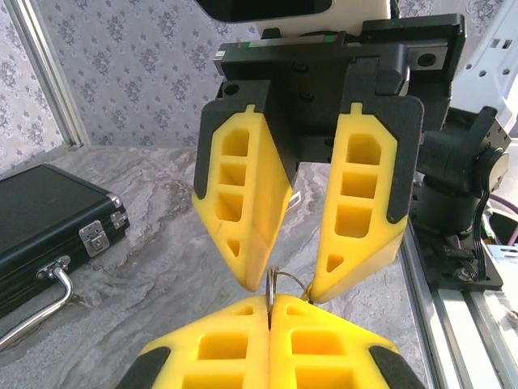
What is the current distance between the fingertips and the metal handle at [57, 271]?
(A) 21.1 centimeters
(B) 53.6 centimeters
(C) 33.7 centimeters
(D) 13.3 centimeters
(C) 33.7 centimeters
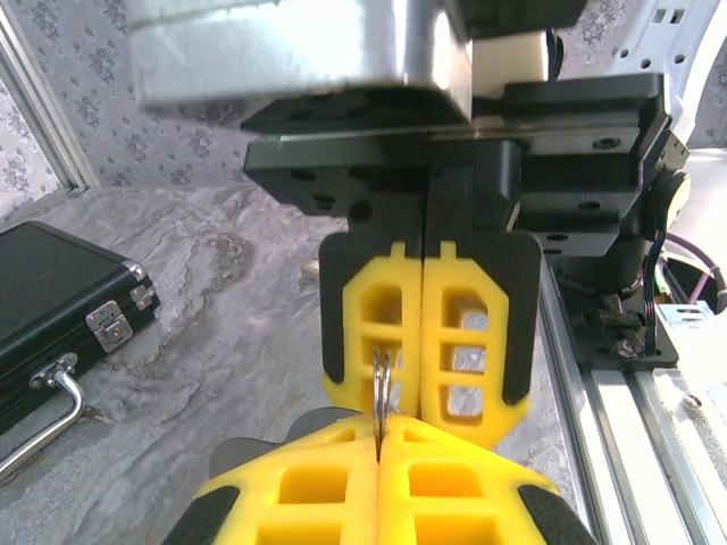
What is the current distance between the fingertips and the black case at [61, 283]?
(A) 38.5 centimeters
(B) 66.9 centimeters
(A) 38.5 centimeters
